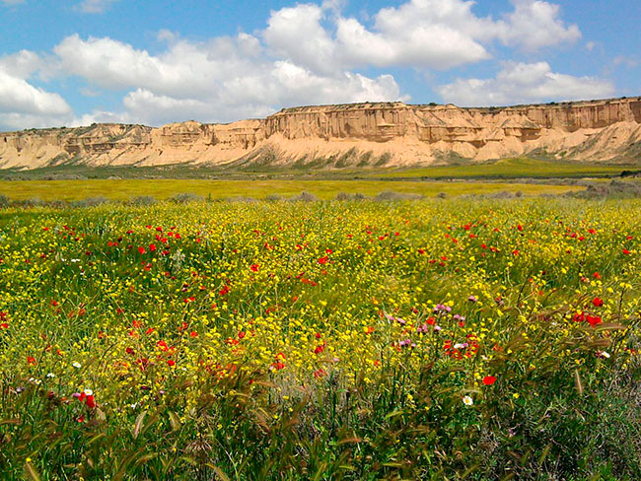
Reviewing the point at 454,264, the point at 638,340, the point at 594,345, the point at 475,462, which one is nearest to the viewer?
the point at 475,462

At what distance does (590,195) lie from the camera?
29203 millimetres

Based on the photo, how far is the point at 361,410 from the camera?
2.60 meters

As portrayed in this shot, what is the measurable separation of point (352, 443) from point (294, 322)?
5.16 ft

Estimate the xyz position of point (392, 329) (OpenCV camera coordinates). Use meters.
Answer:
(0.60, 0.74, 3.60)

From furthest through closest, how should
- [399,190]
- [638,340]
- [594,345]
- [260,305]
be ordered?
[399,190], [260,305], [638,340], [594,345]

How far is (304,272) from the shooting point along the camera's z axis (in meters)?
5.87

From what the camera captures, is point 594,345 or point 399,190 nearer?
point 594,345

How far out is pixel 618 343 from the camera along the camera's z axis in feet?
11.4

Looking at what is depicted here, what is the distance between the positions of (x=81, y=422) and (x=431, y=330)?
240 cm

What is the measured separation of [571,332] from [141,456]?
3.04 m

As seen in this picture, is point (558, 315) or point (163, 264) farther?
point (163, 264)

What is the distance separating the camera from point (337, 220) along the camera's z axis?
9.80m

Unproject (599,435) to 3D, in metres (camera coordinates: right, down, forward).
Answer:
(1.76, 1.23, 2.73)

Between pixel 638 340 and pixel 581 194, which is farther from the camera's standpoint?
pixel 581 194

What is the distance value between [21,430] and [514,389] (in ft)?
9.93

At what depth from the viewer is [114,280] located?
5445 millimetres

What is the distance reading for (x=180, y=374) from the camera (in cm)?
311

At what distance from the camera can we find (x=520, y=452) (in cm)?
270

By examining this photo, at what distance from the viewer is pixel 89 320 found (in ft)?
14.3

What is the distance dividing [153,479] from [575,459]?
2.51m

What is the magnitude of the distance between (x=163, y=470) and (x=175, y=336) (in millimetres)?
2061

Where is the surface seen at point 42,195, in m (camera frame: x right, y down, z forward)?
(-24.36, -3.94, 38.03)
